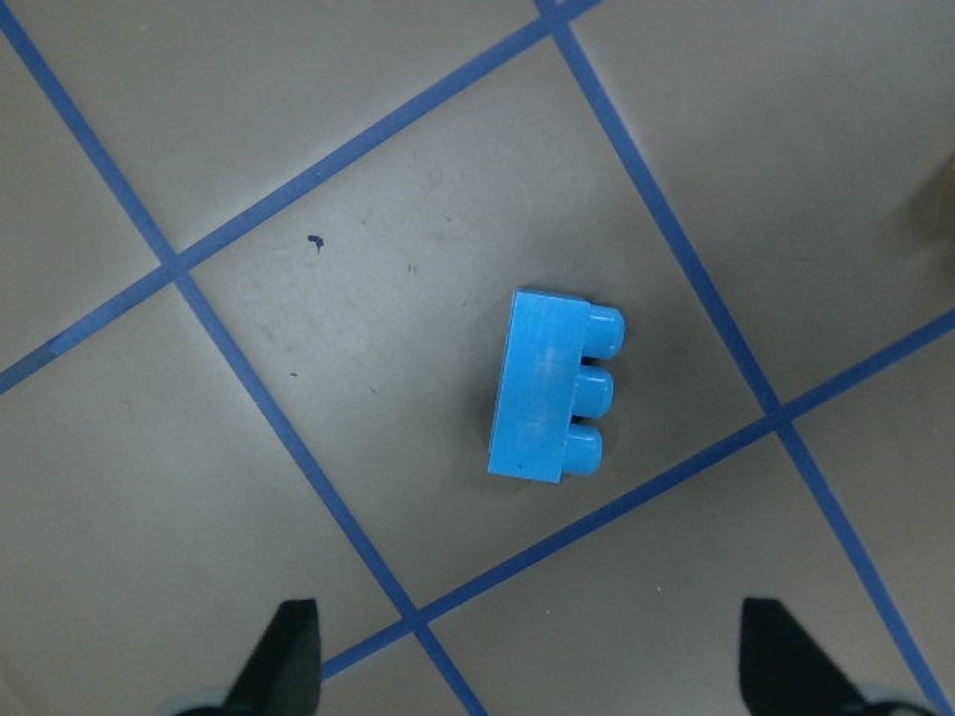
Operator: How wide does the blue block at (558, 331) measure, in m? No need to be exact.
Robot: about 0.06 m
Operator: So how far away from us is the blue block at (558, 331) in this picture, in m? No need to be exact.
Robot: about 0.34 m
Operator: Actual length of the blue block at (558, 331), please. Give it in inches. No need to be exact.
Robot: about 4 in
